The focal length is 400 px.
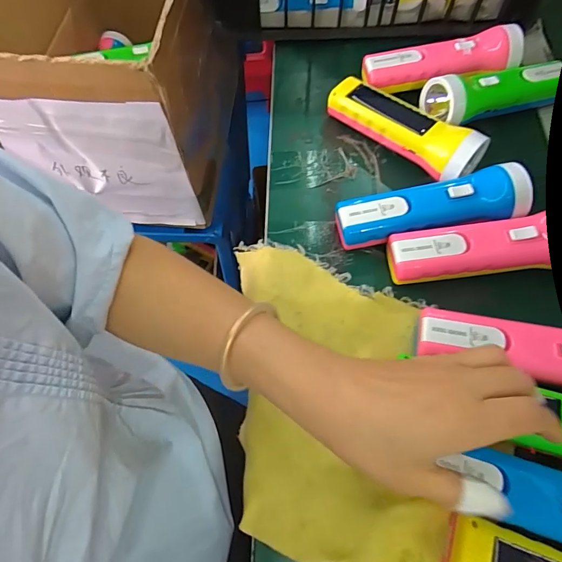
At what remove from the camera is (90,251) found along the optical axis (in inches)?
9.86

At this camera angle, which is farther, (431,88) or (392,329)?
(431,88)

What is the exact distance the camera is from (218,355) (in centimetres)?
25.9

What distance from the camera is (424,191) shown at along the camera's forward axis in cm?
35.3

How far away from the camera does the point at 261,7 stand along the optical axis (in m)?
0.470

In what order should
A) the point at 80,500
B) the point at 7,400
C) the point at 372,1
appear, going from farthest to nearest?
the point at 372,1
the point at 80,500
the point at 7,400

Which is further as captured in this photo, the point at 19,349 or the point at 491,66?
the point at 491,66

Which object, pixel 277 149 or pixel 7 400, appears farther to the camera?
pixel 277 149

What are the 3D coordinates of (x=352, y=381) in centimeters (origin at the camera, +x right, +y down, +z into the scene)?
(3.9, 5.5, 22.0)

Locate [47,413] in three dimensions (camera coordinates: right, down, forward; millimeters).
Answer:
(-128, 73, 219)

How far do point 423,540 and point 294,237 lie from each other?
10.09 inches

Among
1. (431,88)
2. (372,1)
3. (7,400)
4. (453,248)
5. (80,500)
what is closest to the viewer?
(7,400)

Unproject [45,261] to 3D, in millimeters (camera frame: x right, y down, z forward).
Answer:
(-133, -11, 226)

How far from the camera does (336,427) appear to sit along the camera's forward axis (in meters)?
0.210

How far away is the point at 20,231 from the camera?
208 millimetres

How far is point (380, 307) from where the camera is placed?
343mm

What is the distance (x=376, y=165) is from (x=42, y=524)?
394 mm

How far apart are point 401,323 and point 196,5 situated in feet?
1.406

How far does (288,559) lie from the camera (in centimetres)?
27.2

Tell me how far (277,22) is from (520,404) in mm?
483

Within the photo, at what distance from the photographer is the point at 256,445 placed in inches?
11.82

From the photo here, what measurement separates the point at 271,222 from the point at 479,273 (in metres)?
0.192

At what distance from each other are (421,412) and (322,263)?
0.182 meters
